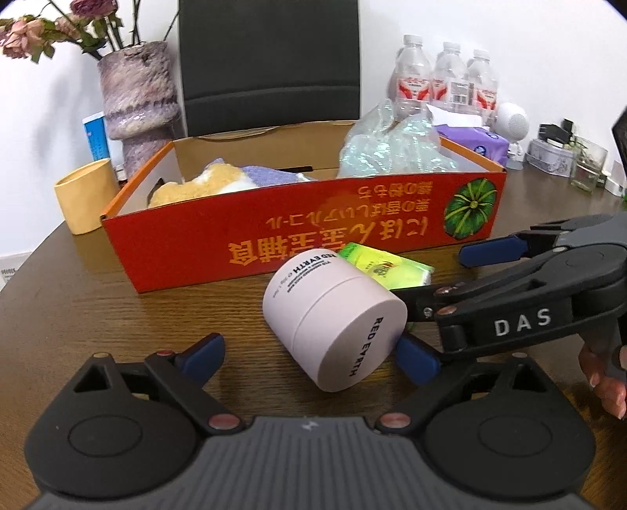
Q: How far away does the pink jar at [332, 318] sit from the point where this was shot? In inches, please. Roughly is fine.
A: 5 in
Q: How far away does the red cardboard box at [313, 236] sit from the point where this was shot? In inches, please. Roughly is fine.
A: 8 in
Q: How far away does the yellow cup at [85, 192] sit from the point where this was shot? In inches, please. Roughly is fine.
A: 11 in
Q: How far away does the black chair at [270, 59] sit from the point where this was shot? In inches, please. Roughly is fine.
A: 13 in
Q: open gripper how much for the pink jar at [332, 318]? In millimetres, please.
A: 69 mm
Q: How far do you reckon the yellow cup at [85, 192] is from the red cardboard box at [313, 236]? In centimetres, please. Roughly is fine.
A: 31 cm
